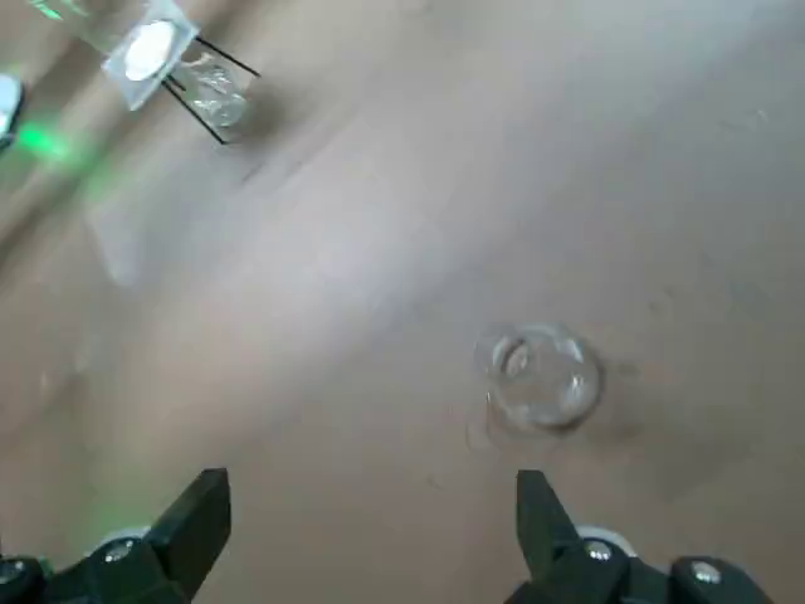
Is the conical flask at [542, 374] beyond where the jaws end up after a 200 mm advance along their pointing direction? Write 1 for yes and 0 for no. 1
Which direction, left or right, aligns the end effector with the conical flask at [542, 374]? right
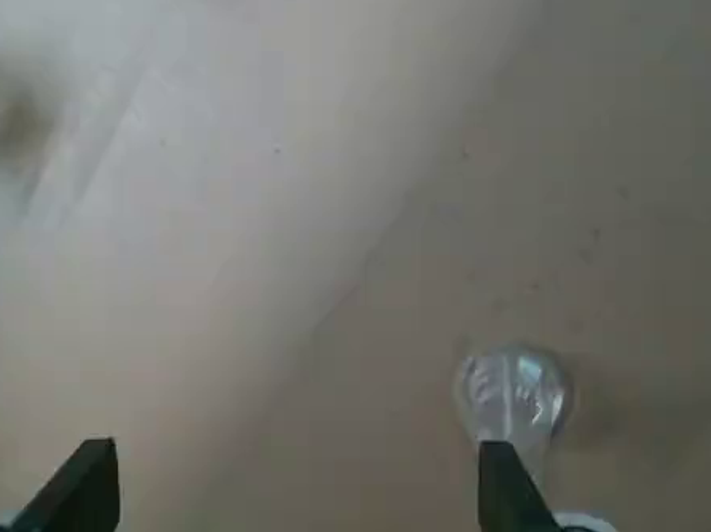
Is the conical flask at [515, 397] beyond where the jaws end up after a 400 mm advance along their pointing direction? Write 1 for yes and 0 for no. 0
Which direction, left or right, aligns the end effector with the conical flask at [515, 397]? right
